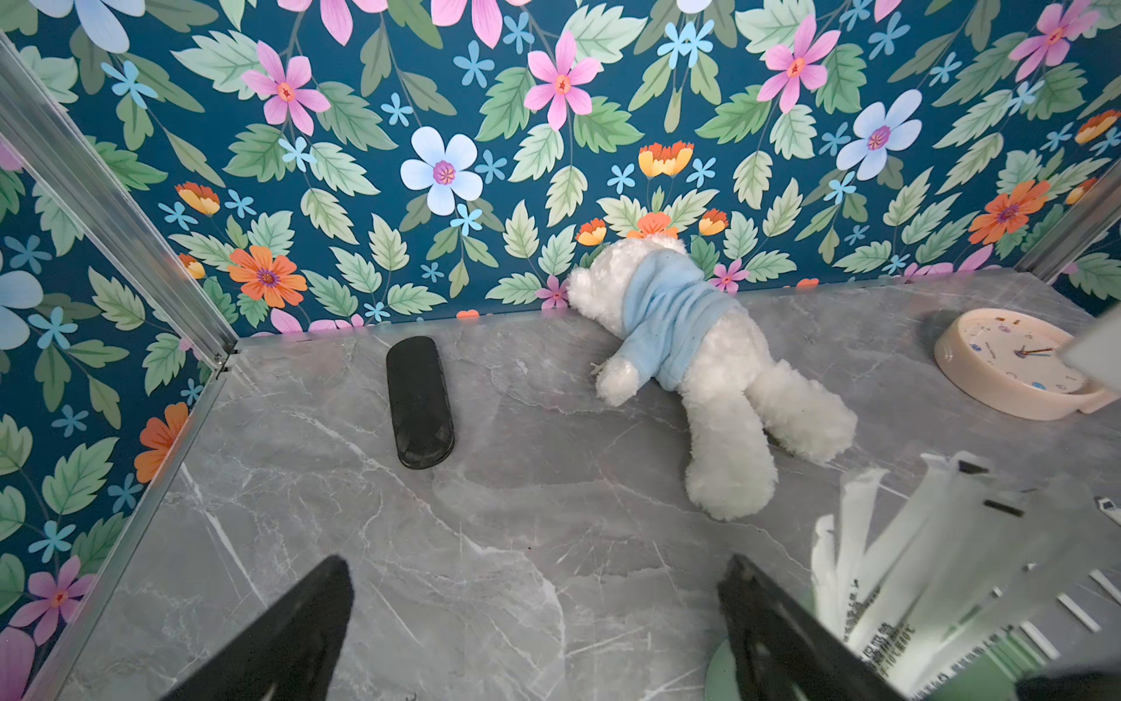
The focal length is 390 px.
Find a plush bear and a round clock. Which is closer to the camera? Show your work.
Plush bear: at (697, 364), depth ≈ 37.2 cm
Round clock: at (1006, 370), depth ≈ 41.3 cm
Comparison: 37.2 < 41.3
Closer: plush bear
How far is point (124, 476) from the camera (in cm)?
42.6
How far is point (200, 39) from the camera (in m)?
0.337
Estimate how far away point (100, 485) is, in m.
0.402
